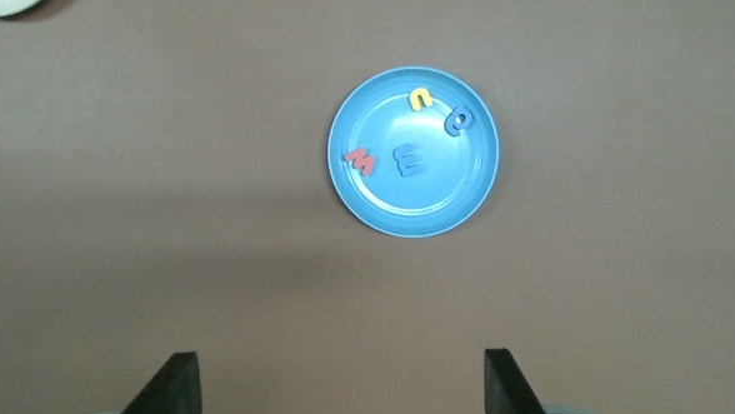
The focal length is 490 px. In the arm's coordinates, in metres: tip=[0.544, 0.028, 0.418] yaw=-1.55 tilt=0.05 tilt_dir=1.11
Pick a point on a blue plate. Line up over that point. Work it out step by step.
Blue plate: pixel (413, 140)
Spot straight below the gripper: (377, 197)
Gap right in the image: about 0.043 m
Gap up in the image: about 0.068 m
Image right, in the arm's axes = (cos(yaw), sin(yaw)) = (cos(-1.55), sin(-1.55)) = (0.021, -1.000)
Image up, in the arm's axes = (-sin(yaw), cos(yaw)) = (1.000, 0.021)
Move = gap right * image right + gap up * image up = 0.043 * (0.021, -1.000) + 0.068 * (1.000, 0.021) = (0.069, -0.042) m
New position = tip + move = (0.544, 0.028) + (0.069, -0.042) = (0.613, -0.014) m
Length of the move = sqrt(0.069^2 + (-0.042)^2) = 0.081 m
Already lined up (within 0.02 m)? 0.081 >= 0.02, so no
